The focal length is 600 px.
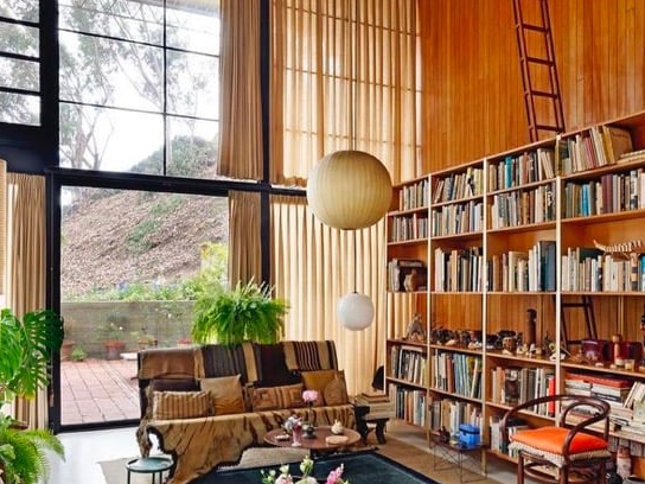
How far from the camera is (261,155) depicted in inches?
250

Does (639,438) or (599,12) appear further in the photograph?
(599,12)

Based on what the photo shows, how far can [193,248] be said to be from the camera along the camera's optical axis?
617 centimetres

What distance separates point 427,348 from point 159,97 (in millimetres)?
3604

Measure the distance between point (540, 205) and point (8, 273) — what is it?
14.7ft

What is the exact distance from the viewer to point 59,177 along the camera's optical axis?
5.66m

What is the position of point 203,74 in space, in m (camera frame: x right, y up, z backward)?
(-1.22, 1.71, -6.34)

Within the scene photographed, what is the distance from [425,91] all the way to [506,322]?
3040mm

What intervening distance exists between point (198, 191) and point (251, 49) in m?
1.58

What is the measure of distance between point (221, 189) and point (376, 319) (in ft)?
7.47

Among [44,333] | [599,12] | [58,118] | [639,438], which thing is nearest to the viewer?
[639,438]

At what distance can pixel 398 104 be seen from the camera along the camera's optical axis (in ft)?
23.1

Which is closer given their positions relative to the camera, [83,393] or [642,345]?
[642,345]

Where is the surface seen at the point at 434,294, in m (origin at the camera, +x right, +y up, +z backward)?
(1.07, -0.51, -5.73)

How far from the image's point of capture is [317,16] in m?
6.76

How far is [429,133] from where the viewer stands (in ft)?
22.8

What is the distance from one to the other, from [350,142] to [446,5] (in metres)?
1.78

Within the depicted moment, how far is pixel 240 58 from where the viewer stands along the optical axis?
6.34 m

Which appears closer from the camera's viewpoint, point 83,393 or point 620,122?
point 620,122

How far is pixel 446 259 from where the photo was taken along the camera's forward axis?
5241 mm

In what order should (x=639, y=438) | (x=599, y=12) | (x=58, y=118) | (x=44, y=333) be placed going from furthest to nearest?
(x=58, y=118) → (x=599, y=12) → (x=44, y=333) → (x=639, y=438)

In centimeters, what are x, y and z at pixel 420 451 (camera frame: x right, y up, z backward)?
(82, -177, -495)

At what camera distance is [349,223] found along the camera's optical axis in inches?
154
